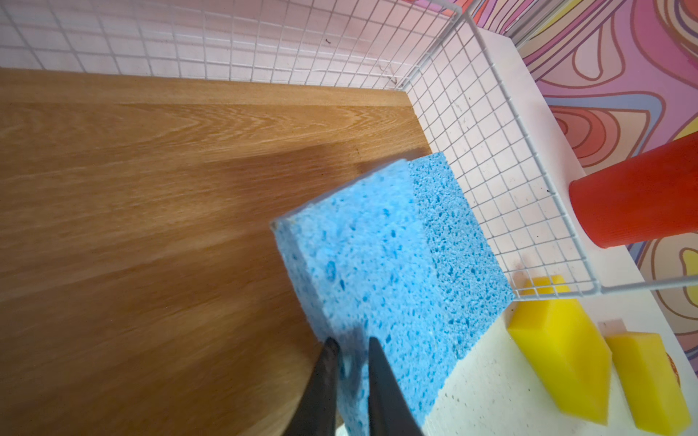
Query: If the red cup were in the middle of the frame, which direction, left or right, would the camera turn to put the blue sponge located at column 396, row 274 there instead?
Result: Left
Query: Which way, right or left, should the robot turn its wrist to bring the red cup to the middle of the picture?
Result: Right
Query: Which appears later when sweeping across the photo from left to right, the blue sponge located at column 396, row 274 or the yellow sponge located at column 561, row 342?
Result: The yellow sponge
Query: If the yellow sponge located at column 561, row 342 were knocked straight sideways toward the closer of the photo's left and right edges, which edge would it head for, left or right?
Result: Right
